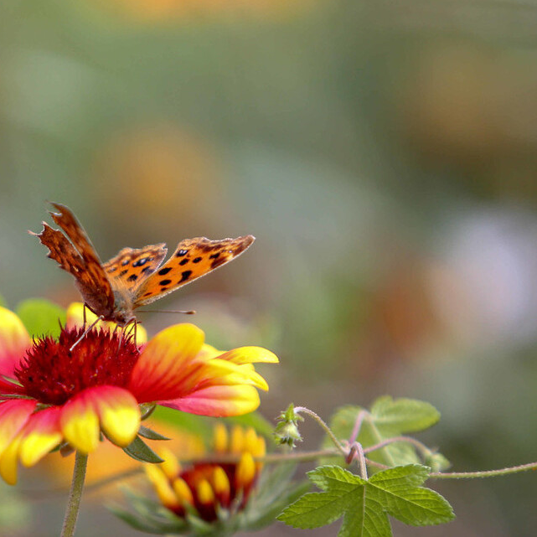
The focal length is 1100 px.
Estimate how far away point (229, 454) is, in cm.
22.6
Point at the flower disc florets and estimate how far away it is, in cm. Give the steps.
Pixel: (76, 363)
Endpoints: (18, 379), (139, 347)
Span in pixels = √((139 - 18)² + (379 - 347)²) = 125 px
Physical span ≈ 2.2 cm
Depth = focal length · physical span / span in pixels = 1100 · 2.2 / 125 = 19.4 cm
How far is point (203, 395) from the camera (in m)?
0.183
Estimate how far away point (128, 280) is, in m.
0.213
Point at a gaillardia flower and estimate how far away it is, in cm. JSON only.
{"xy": [69, 382], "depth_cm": 19.0}
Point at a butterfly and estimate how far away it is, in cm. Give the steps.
Pixel: (131, 267)
Endpoints: (49, 257), (242, 251)
Span in pixels = √((242 - 49)² + (257 - 251)²) = 193 px
Physical span ≈ 3.5 cm
Depth = focal length · physical span / span in pixels = 1100 · 3.5 / 193 = 19.9 cm
